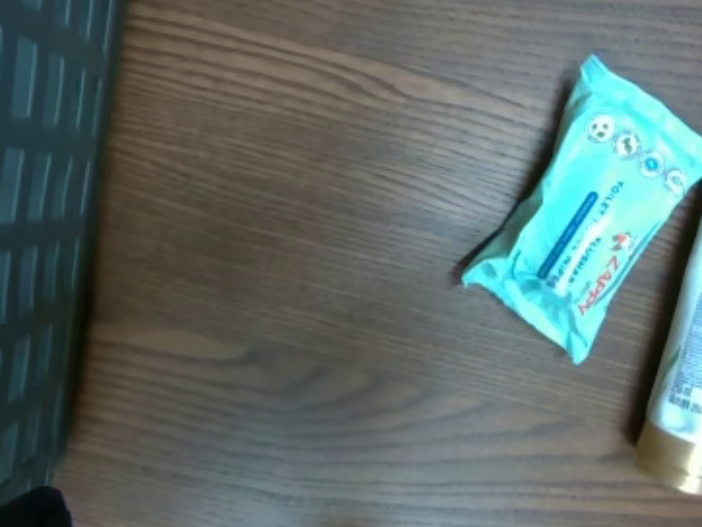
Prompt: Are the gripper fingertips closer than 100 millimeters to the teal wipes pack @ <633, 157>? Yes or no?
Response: No.

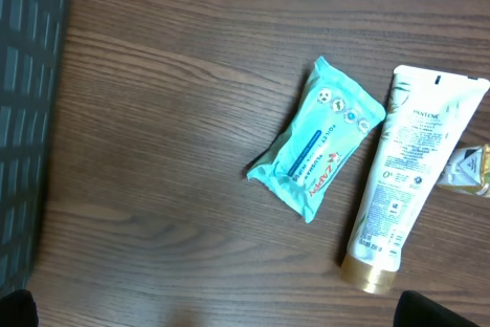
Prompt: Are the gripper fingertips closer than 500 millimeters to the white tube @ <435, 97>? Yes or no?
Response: Yes.

